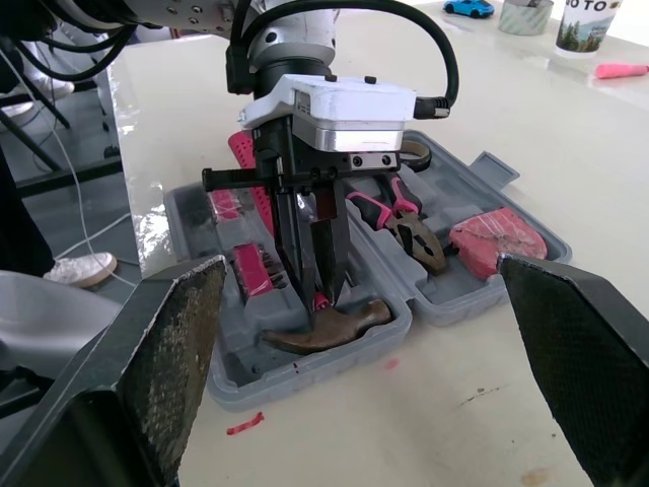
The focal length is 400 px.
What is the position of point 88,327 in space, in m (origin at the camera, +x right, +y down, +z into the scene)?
(-0.236, 0.083, 0.390)

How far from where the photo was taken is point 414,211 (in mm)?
300

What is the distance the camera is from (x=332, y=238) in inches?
9.08

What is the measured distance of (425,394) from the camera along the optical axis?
0.711 ft

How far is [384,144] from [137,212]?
254 millimetres

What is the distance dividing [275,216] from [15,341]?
296mm

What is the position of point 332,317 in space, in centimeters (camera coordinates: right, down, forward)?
(0.4, 4.4, 23.5)

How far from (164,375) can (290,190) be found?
0.160 metres

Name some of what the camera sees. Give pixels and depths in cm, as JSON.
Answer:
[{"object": "tool case", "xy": [237, 387], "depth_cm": 20.3}, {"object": "pliers", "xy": [407, 217], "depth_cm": 29.5}, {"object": "red rounded block", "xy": [497, 235], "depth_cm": 27.6}]

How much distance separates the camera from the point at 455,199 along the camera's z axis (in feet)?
1.048

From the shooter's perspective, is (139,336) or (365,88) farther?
(365,88)

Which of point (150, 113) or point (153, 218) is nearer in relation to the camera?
point (153, 218)

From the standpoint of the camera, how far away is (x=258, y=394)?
0.200m

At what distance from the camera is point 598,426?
0.217ft

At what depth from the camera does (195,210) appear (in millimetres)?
322

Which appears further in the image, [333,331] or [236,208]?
[236,208]

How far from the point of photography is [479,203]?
312 millimetres
